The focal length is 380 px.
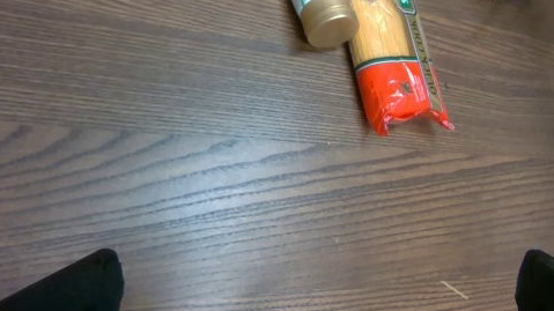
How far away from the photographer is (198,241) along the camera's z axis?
282mm

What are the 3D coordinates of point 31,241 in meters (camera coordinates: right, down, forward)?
(-0.154, 0.054, 0.254)

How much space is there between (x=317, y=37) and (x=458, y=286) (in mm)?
262

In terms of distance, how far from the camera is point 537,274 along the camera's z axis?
3.09 inches

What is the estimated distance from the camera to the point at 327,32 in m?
0.321

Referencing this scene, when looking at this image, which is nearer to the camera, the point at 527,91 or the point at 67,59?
the point at 67,59

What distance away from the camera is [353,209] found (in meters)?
0.323

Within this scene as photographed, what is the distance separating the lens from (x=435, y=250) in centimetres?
33.9

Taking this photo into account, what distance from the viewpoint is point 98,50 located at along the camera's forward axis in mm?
289

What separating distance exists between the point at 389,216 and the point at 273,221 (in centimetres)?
10.7

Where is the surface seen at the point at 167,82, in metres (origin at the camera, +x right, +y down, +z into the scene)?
(-0.084, -0.057, 0.299)

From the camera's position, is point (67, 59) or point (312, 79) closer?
point (67, 59)

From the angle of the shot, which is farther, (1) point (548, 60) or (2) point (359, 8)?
(1) point (548, 60)

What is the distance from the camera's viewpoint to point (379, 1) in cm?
33.7

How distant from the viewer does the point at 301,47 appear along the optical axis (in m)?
0.341

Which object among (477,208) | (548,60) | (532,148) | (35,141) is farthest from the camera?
(548,60)

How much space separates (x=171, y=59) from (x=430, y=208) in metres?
0.265

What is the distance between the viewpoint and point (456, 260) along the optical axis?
1.125 feet

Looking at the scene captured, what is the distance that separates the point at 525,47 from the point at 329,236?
35.9cm

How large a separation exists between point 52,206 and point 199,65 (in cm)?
14.4

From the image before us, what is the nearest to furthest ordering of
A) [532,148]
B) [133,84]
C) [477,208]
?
[133,84]
[477,208]
[532,148]

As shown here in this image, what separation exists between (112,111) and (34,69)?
0.189 ft

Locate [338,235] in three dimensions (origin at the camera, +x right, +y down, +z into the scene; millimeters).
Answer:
(52, 67, 314)
